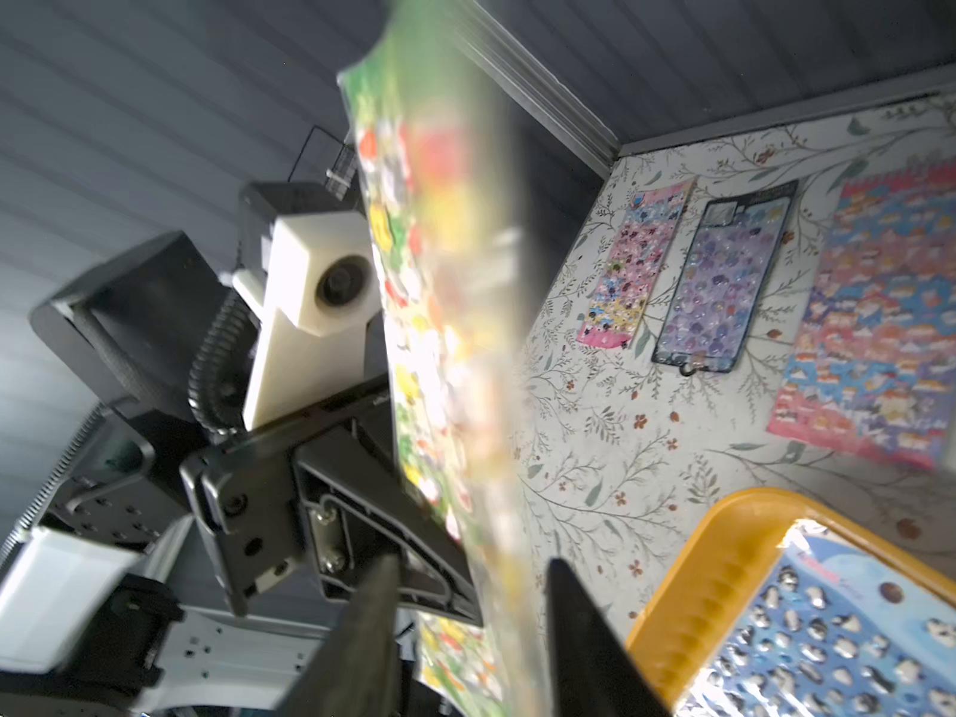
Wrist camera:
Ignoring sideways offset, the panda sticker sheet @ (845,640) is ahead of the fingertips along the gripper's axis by 77 millimeters.
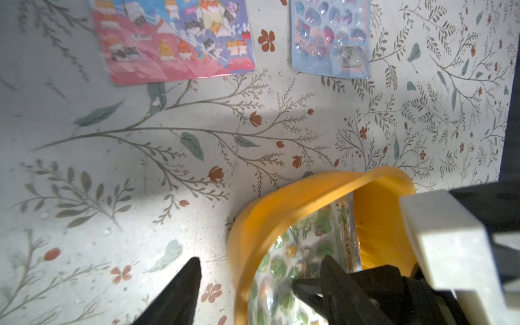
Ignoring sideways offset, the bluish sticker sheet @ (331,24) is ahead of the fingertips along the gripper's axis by 149 millimeters.
